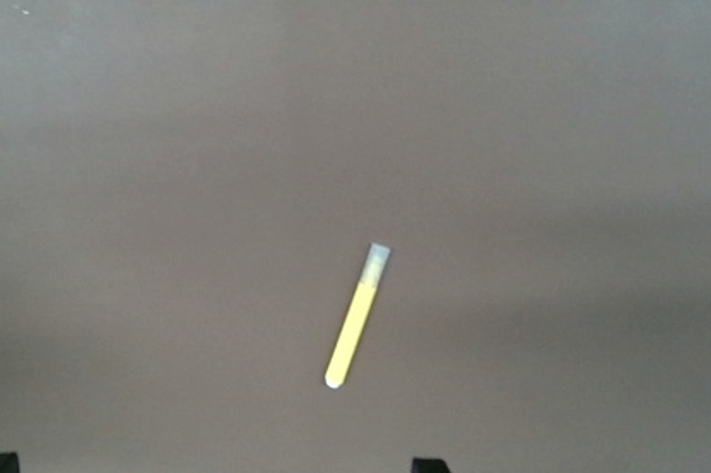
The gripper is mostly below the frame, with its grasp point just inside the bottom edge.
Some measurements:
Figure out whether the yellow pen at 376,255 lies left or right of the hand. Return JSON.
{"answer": "right"}
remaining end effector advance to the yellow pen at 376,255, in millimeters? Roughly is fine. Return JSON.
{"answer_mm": 390}
